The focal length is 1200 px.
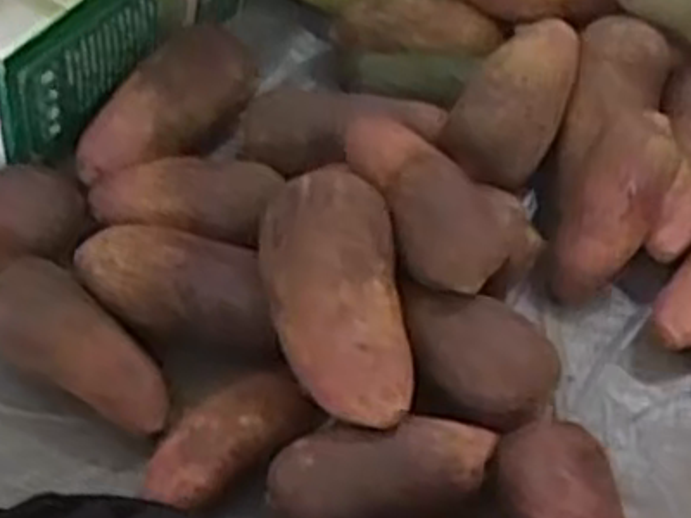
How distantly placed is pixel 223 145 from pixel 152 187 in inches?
5.94

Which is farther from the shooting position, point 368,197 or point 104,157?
point 104,157

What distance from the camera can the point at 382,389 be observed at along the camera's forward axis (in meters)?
0.72

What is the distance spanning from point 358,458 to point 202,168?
0.25 meters

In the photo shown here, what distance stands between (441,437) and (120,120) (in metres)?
0.35

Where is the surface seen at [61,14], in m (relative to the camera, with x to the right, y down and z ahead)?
(-0.198, -0.170, 0.839)

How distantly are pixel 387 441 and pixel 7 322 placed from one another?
0.839ft

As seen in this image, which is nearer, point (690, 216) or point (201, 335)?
point (201, 335)

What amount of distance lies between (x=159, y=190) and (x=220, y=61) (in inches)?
5.69

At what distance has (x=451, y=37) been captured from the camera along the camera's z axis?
0.99 metres

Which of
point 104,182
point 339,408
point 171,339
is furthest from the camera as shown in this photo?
point 104,182

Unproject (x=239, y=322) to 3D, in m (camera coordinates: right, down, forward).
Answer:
(-0.070, 0.041, 0.784)

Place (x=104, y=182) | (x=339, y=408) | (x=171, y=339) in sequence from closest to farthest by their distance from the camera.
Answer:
(x=339, y=408)
(x=171, y=339)
(x=104, y=182)

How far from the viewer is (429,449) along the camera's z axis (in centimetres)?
73.6

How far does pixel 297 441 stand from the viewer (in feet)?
2.40

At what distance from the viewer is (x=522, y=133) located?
33.97 inches

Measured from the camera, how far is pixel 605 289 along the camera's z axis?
87.6 centimetres

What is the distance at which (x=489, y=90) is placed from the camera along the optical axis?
864 mm

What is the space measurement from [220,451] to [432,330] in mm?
156

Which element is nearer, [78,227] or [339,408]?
[339,408]

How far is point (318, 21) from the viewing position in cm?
104.7

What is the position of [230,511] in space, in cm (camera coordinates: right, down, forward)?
(-7.1, 15.5, 73.2)

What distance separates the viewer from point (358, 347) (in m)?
0.72
